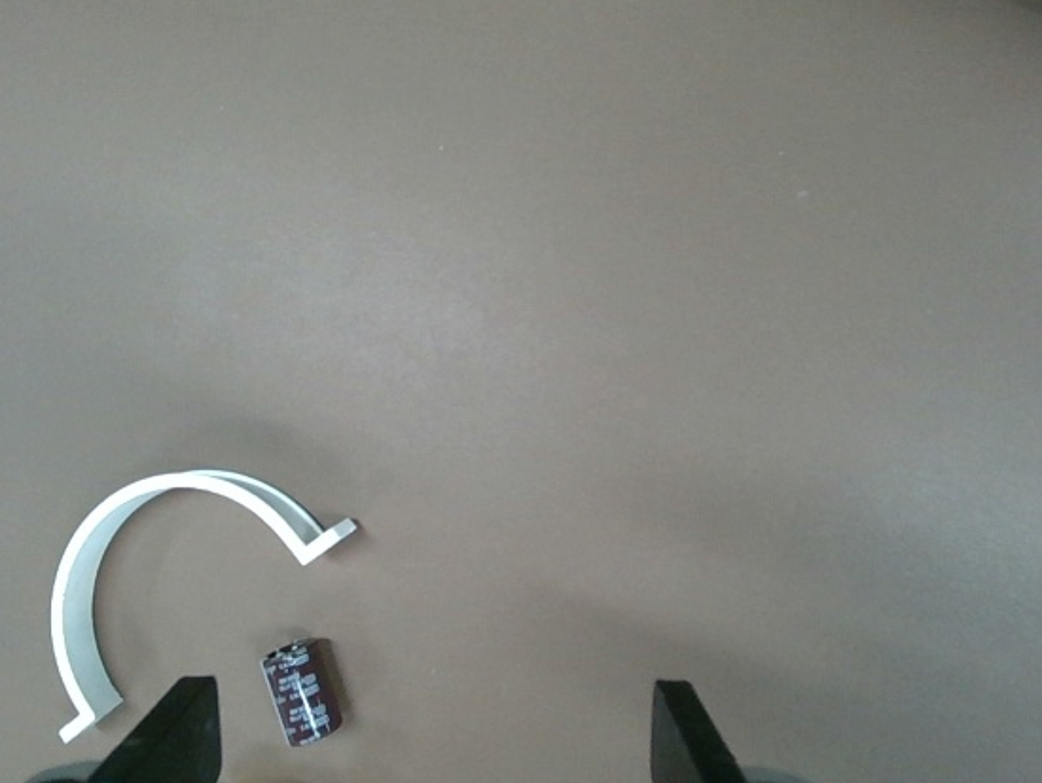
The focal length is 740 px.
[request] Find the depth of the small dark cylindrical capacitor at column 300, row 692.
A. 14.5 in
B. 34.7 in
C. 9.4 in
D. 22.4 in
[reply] A
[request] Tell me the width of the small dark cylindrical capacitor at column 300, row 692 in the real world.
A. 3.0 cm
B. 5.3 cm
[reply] A
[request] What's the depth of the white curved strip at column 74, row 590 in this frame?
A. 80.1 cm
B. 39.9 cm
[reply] B
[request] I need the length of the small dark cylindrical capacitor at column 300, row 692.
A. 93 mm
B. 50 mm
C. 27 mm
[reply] B
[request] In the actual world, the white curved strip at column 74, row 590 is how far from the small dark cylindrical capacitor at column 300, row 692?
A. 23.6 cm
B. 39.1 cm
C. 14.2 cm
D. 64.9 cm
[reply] C
